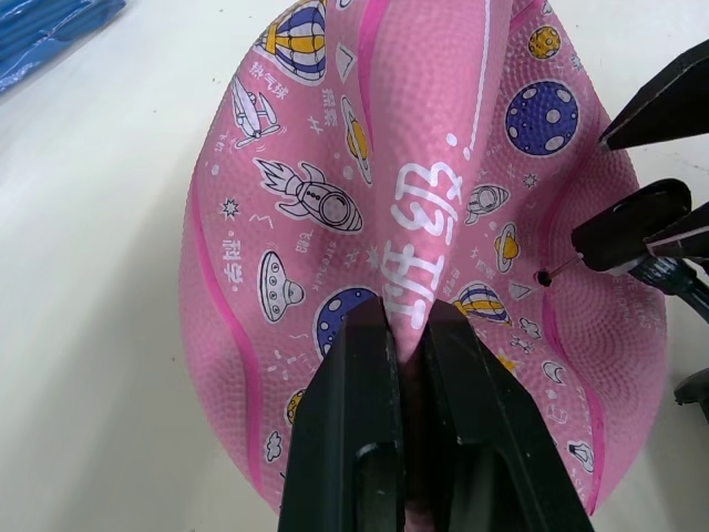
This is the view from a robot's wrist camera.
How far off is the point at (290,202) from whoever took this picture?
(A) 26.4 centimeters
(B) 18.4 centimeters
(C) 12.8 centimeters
(C) 12.8 centimeters
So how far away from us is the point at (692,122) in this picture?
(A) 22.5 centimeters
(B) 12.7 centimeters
(B) 12.7 centimeters
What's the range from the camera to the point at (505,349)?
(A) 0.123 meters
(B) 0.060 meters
(A) 0.123 meters
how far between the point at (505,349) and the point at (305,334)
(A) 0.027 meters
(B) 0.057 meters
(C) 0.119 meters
(B) 0.057 meters
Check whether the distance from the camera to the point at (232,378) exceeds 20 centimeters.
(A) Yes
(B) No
(B) No
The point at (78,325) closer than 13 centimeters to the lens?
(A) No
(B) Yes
(A) No
